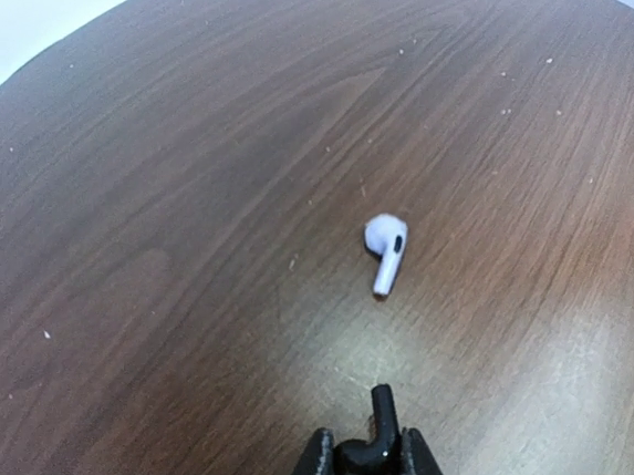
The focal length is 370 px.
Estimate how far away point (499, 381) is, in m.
0.128
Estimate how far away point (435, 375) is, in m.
0.130
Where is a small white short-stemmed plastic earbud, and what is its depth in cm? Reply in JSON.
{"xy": [386, 230], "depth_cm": 14.7}
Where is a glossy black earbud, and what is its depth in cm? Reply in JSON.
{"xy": [369, 465], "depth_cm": 8.3}
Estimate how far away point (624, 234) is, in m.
0.163
